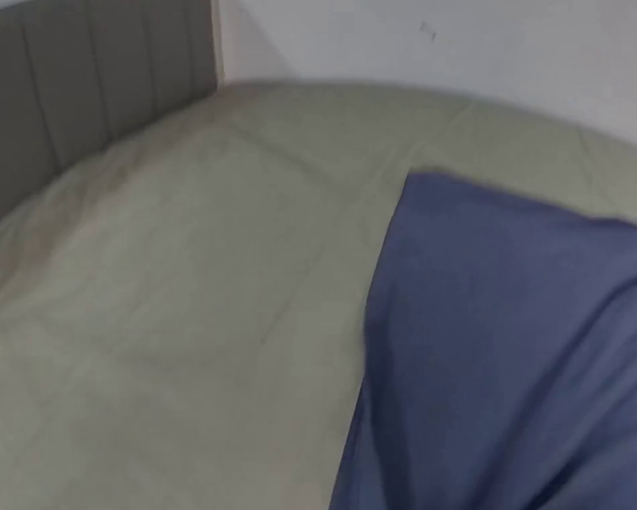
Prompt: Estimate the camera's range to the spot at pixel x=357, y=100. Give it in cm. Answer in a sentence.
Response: Measured from the camera, the spot at pixel x=357, y=100 is 80.9cm away.

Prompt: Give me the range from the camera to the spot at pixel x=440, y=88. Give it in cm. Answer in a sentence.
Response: The spot at pixel x=440, y=88 lies at roughly 98.1cm from the camera.

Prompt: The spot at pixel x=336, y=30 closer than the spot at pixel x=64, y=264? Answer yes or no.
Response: no

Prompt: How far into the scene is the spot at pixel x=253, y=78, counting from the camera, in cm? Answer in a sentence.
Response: Judging by eye, the spot at pixel x=253, y=78 is 110.7cm from the camera.

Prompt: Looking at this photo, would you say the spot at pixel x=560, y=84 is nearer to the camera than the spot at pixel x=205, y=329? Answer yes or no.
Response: no

